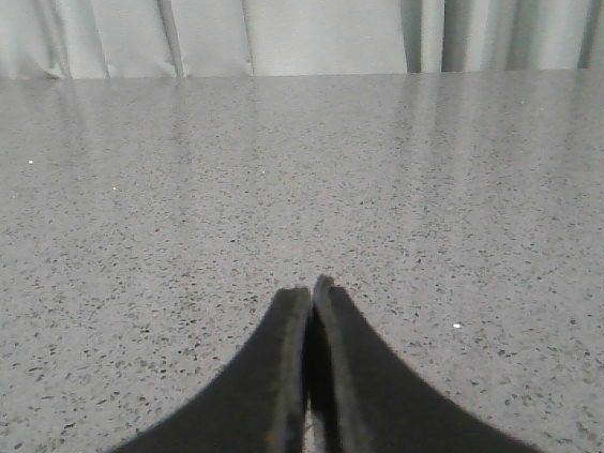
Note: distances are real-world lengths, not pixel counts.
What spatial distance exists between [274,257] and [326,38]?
0.420 m

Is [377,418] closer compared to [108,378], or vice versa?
[377,418]

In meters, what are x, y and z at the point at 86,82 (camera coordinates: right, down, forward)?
(-0.263, -0.175, 0.640)

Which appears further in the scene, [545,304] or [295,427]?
[545,304]

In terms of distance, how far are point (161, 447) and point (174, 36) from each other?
62.4 cm

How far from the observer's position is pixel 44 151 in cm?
43.9

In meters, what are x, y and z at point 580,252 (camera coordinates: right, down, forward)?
(0.148, 0.013, 0.279)

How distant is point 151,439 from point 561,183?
0.353 m

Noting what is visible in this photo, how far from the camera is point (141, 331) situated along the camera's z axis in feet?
0.771

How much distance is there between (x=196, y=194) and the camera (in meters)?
0.357

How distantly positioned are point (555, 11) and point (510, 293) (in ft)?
1.677

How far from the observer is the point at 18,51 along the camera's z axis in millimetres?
641

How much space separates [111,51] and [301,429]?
64.0cm

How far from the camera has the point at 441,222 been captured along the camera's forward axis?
1.023 feet

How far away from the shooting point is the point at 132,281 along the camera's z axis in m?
0.269

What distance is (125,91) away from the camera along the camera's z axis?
0.602 m

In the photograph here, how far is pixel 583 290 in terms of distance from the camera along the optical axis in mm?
249

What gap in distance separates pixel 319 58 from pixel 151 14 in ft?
0.665

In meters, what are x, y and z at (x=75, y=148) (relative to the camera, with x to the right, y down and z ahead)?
(-0.190, -0.066, 0.445)

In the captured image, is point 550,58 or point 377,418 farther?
point 550,58

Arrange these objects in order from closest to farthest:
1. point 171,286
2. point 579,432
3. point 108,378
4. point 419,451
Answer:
point 419,451 → point 579,432 → point 108,378 → point 171,286

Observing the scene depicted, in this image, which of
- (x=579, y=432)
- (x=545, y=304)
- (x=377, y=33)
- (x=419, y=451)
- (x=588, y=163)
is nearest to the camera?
(x=419, y=451)

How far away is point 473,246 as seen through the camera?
0.941ft
